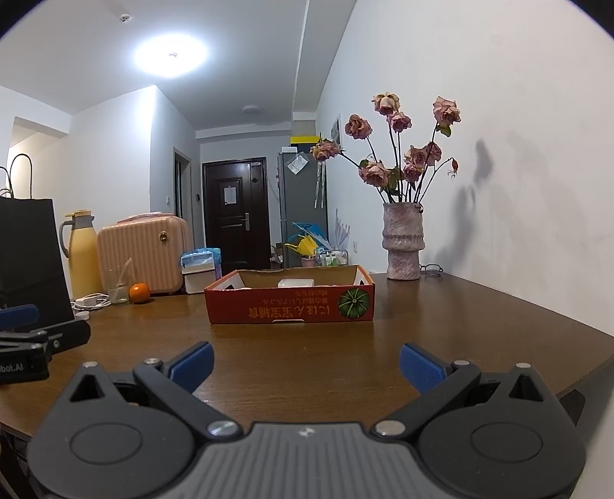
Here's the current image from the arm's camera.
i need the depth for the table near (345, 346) Its depth is about 43 cm.
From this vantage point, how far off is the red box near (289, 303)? Roughly 52 cm from the viewpoint.
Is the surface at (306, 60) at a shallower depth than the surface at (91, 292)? no
